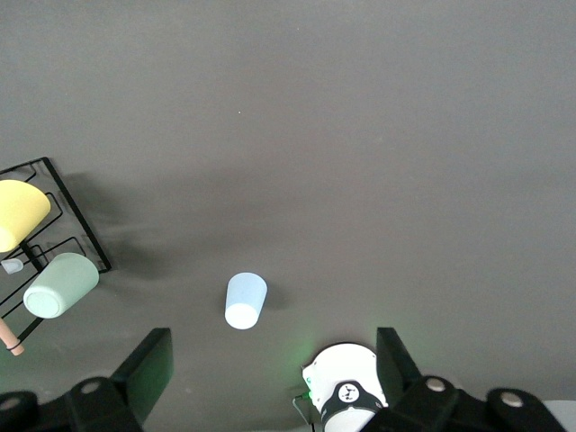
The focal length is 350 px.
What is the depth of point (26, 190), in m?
0.503
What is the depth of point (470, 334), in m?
0.729
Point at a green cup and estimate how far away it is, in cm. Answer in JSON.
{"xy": [61, 285], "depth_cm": 50.4}
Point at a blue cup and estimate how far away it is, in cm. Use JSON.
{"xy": [245, 301], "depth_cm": 59.6}
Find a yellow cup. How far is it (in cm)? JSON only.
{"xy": [18, 215], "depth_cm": 47.7}
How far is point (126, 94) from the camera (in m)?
0.523
